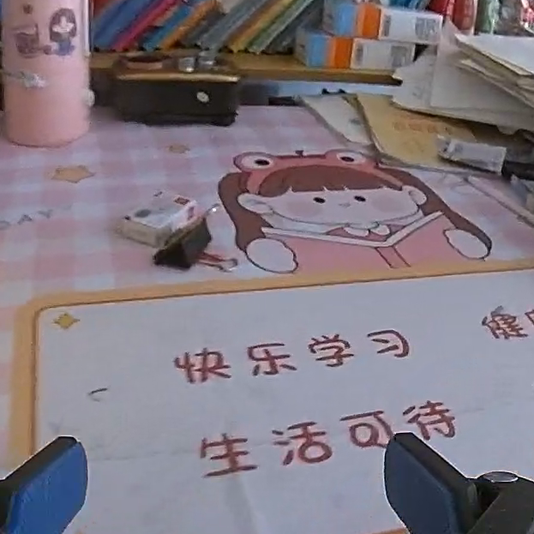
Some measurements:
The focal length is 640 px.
Looking through the back of a transparency of this image, is the pink tumbler on the left or right of the black binder clip? Answer in JSON. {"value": "right"}
Were the pink tumbler exchanged with an item placed at the very middle of the picture, in which direction, left or right, would the item be carried? Answer in JSON. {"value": "left"}
If you cropped rows off the top of the photo one at a time, which of the black binder clip or the pink tumbler would disappear first? Answer in JSON. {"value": "the pink tumbler"}
If y coordinates were measured upward from the bottom edge of the photo, which of the black binder clip or the pink tumbler would have the larger y? Answer in JSON. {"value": "the pink tumbler"}
To drag the black binder clip toward the centre of the photo, which way should it be pulled, left or right? Answer in JSON. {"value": "right"}
